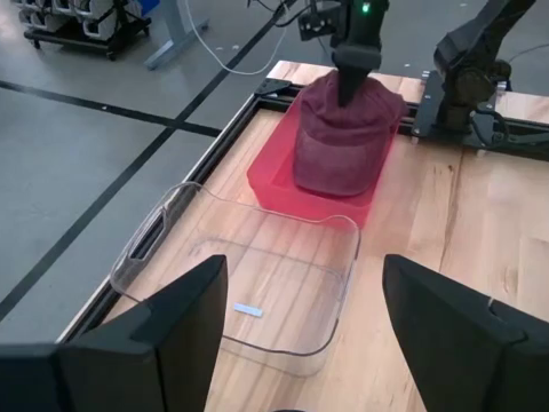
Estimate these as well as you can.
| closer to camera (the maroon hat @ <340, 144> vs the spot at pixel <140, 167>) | The maroon hat @ <340, 144>. |
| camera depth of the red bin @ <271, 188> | 540 mm. |
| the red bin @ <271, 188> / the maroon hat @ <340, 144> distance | 119 mm. |
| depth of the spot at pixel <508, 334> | 61 mm. |
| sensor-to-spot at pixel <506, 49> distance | 2526 mm. |
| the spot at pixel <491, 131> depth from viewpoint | 625 mm. |
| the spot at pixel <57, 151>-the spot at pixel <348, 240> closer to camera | The spot at pixel <348, 240>. |
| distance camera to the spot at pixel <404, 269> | 91 mm. |
